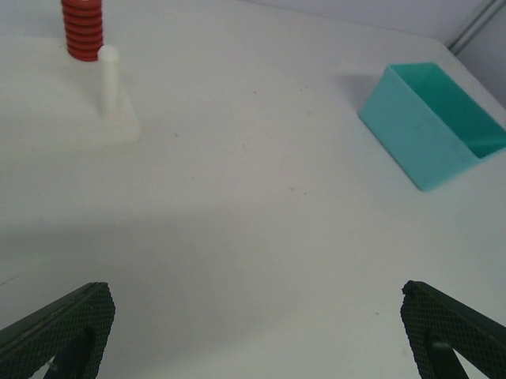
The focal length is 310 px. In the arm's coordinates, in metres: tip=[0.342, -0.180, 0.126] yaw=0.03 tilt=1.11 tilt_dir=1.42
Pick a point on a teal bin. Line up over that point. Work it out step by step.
Teal bin: pixel (431, 126)
Spot straight below the gripper: (189, 359)
Offset right in the image ≈ 0.215 m
Offset up in the image ≈ 0.213 m
Image right, in the arm's axes = (cos(yaw), sin(yaw)) = (cos(0.03), sin(0.03)) = (1.000, 0.030)
Image up, in the arm's axes = (-sin(yaw), cos(yaw)) = (-0.030, 1.000)
Move = offset right × image right + offset up × image up = 0.215 × (1.000, 0.030) + 0.213 × (-0.030, 1.000) = (0.209, 0.219) m
Target = tip + move = (0.342, -0.180) + (0.209, 0.219) = (0.551, 0.039) m
Length of the move = √(0.209² + 0.219²) = 0.303 m
Lined up before moving (within 0.02 m)? 0.303 ≥ 0.02, so no
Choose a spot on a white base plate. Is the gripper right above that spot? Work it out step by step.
White base plate: pixel (50, 90)
Spot straight below the gripper: (189, 359)
Offset right in the image ≈ -0.134 m
Offset up in the image ≈ 0.181 m
Image right, in the arm's axes = (cos(yaw), sin(yaw)) = (cos(0.03), sin(0.03)) = (1.000, 0.030)
Image up, in the arm's axes = (-sin(yaw), cos(yaw)) = (-0.030, 1.000)
Move = offset right × image right + offset up × image up = -0.134 × (1.000, 0.030) + 0.181 × (-0.030, 1.000) = (-0.139, 0.177) m
Target = tip + move = (0.342, -0.180) + (-0.139, 0.177) = (0.203, -0.003) m
Length of the move = √((-0.139)² + 0.177²) = 0.225 m
Lined up (within 0.02 m)? 0.225 ≥ 0.02, so no
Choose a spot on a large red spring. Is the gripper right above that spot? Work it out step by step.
Large red spring: pixel (81, 13)
Spot straight below the gripper: (189, 359)
Offset right in the image ≈ -0.119 m
Offset up in the image ≈ 0.223 m
Image right, in the arm's axes = (cos(yaw), sin(yaw)) = (cos(0.03), sin(0.03)) = (1.000, 0.030)
Image up, in the arm's axes = (-sin(yaw), cos(yaw)) = (-0.030, 1.000)
Move = offset right × image right + offset up × image up = -0.119 × (1.000, 0.030) + 0.223 × (-0.030, 1.000) = (-0.126, 0.219) m
Target = tip + move = (0.342, -0.180) + (-0.126, 0.219) = (0.216, 0.039) m
Length of the move = √((-0.126)² + 0.219²) = 0.253 m
Lined up (within 0.02 m)? 0.253 ≥ 0.02, so no
